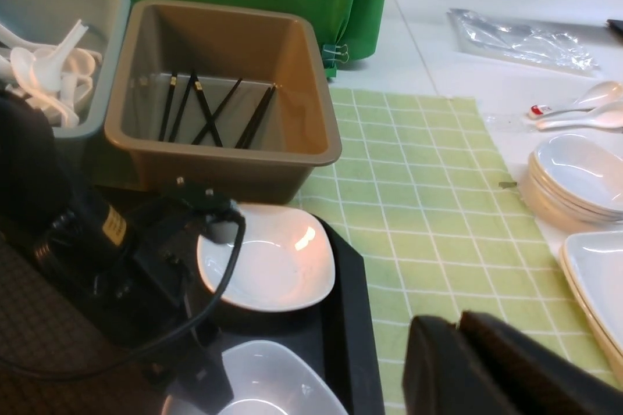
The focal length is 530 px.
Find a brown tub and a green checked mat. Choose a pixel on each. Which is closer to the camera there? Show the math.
Brown tub: pixel (227, 165), depth ≈ 49.4 cm
Green checked mat: pixel (419, 189), depth ≈ 63.9 cm
Compare the depths: 49.4 < 63.9
Answer: brown tub
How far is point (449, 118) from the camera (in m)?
0.76
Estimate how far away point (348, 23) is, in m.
0.76
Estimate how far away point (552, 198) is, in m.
0.61
